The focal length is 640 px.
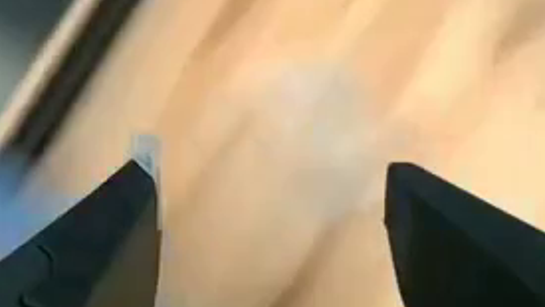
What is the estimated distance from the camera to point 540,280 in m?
0.07

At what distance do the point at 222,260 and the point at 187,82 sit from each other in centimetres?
11.3

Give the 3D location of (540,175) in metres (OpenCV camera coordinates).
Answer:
(0.148, 0.011, 0.373)

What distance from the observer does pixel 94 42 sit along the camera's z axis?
0.42 metres

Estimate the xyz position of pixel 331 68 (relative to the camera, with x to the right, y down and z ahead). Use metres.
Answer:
(0.036, -0.053, 0.397)

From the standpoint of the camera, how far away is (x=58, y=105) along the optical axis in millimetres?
417

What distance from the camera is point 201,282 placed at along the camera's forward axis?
386mm

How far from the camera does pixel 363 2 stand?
0.40m

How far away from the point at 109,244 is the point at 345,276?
313 millimetres

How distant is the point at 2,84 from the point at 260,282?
216 mm

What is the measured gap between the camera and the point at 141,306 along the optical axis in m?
0.09

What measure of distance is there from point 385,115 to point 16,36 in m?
0.25

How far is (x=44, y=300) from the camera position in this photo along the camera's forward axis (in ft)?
0.20

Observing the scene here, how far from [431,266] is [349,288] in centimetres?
29.1

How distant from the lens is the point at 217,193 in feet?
1.29

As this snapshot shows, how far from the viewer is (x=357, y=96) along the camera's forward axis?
39.2 centimetres

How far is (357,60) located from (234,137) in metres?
0.09

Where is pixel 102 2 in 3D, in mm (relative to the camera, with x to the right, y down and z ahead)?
(-116, -102, 420)

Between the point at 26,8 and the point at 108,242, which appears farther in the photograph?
the point at 26,8

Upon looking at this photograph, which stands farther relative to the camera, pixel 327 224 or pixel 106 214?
pixel 327 224

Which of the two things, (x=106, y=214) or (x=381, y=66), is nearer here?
(x=106, y=214)
